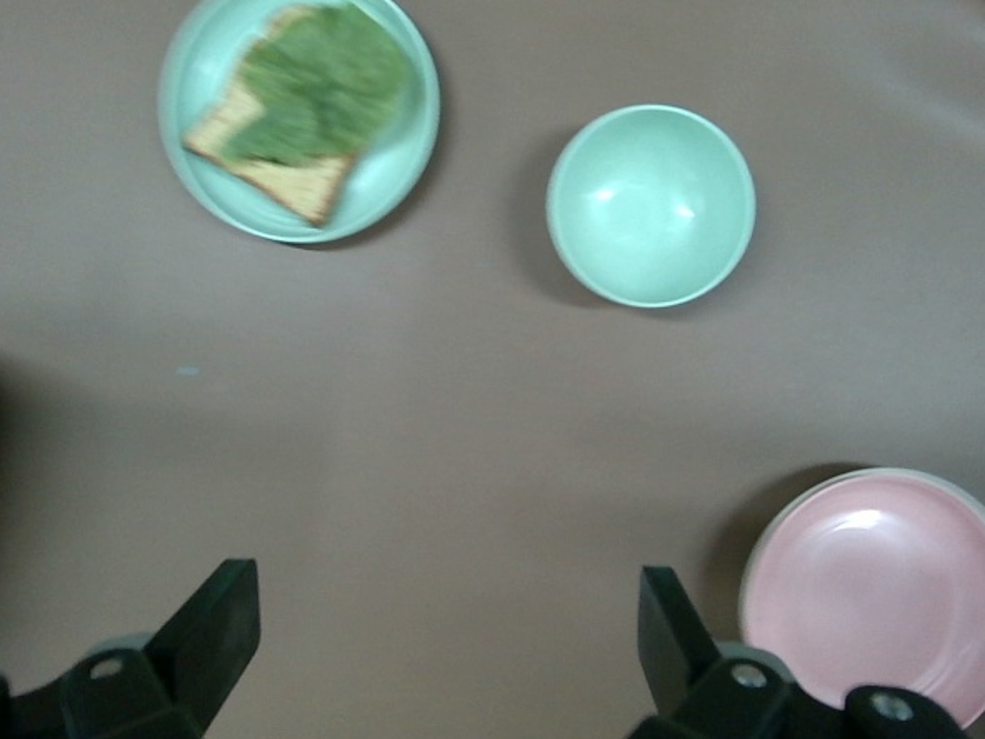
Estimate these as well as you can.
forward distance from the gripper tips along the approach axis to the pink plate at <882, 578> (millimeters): 295
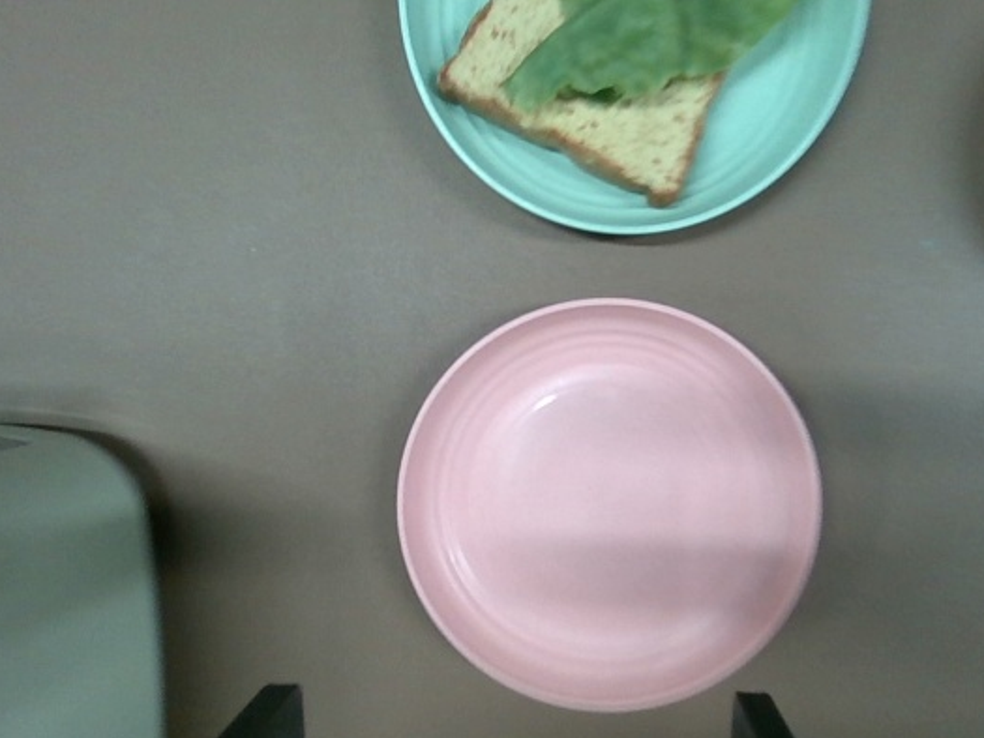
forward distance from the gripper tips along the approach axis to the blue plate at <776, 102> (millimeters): 179
